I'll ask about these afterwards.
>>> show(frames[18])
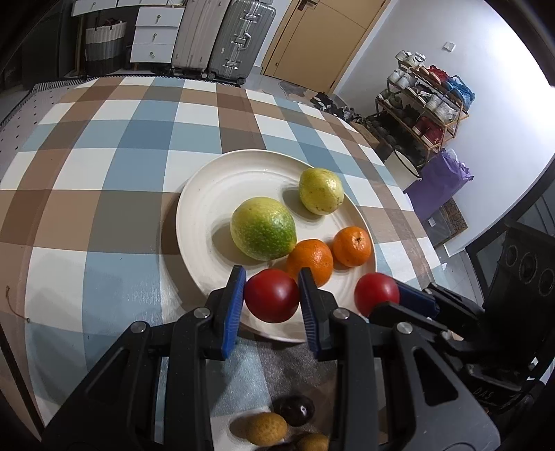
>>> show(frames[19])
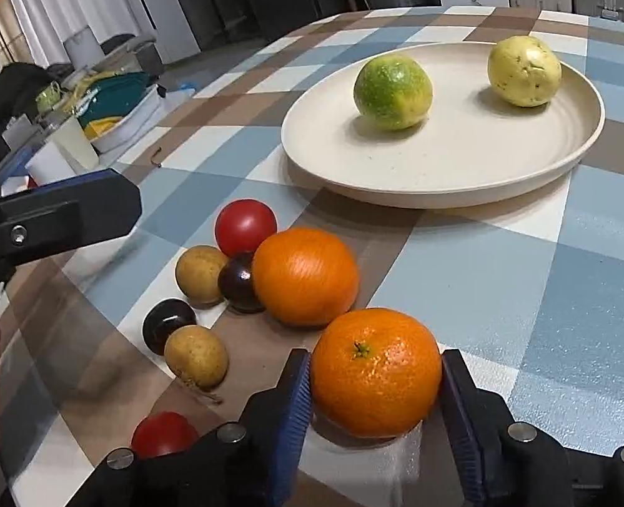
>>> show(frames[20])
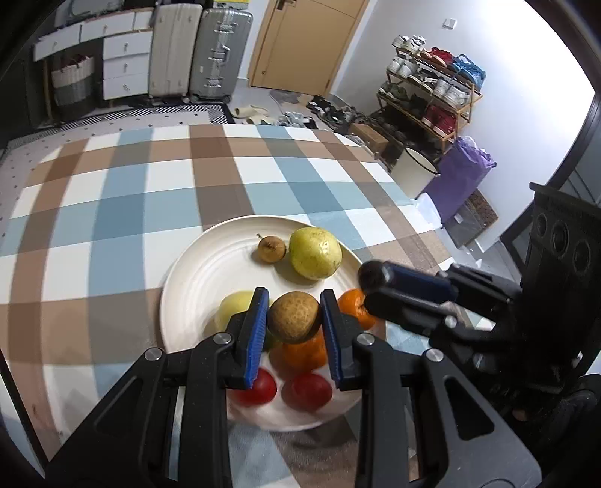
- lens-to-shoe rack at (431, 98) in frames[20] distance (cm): 115.9
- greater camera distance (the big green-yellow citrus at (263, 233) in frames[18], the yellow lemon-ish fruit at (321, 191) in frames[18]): yellow lemon-ish fruit
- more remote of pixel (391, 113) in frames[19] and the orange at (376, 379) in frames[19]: pixel (391, 113) in frames[19]
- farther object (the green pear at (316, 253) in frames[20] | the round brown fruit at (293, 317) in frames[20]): green pear
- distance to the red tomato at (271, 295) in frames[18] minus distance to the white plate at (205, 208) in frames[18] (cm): -7.3
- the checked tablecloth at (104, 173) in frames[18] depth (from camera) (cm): 16.4
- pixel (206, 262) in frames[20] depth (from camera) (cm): 19.8
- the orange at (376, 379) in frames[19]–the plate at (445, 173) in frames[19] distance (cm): 13.0
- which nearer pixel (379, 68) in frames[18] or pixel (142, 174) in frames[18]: pixel (142, 174) in frames[18]
